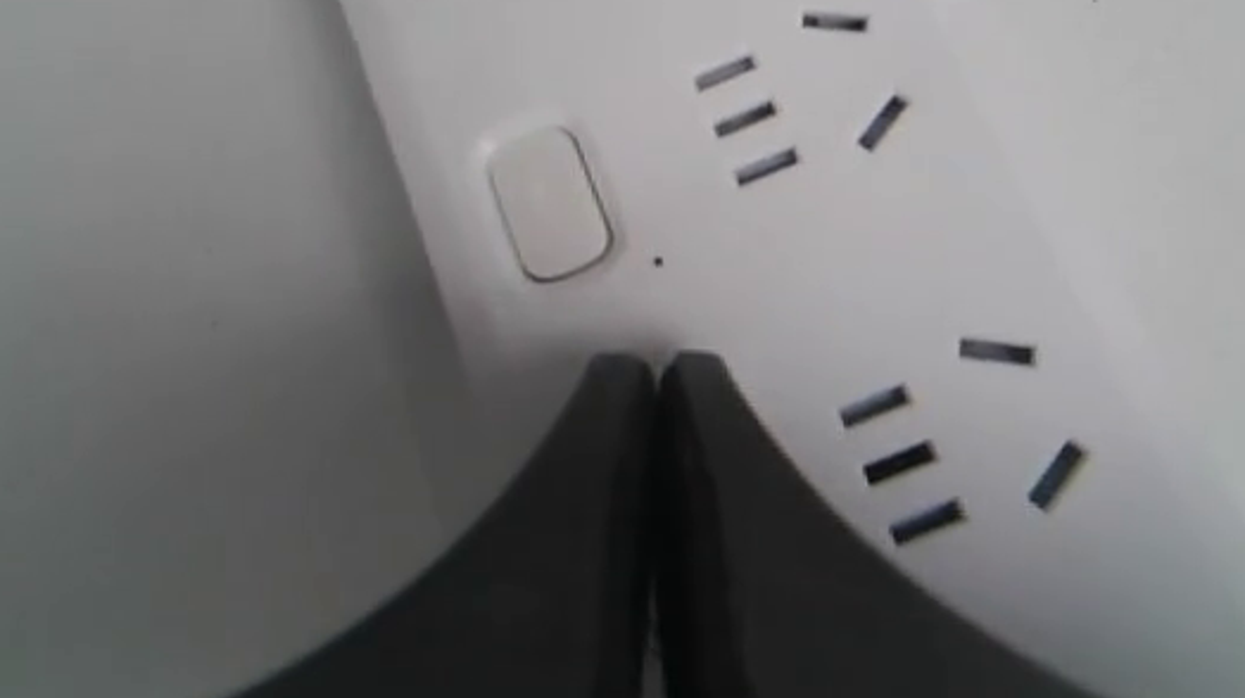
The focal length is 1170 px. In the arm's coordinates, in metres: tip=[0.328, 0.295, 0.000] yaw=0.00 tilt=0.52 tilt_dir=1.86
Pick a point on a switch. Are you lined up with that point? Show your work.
Switch: pixel (550, 202)
Going straight down, the gripper lands at: (670, 496)
Error right in the picture ≈ -0.012 m
Error up in the picture ≈ 0.032 m
Picture right, in the arm's axes = (cos(yaw), sin(yaw)) = (cos(0.00), sin(0.00)) = (1.000, 0.000)
Picture up, in the arm's axes = (-sin(yaw), cos(yaw)) = (0.000, 1.000)
Move = error right · picture right + error up · picture up = -0.012 · (1.000, 0.000) + 0.032 · (0.000, 1.000) = (-0.012, 0.032) m
Goal = tip + move = (0.328, 0.295) + (-0.012, 0.032) = (0.316, 0.327) m
Distance to move = √((-0.012)² + 0.032²) = 0.034 m
Lined up (within 0.02 m)? 0.034 ≥ 0.02, so no
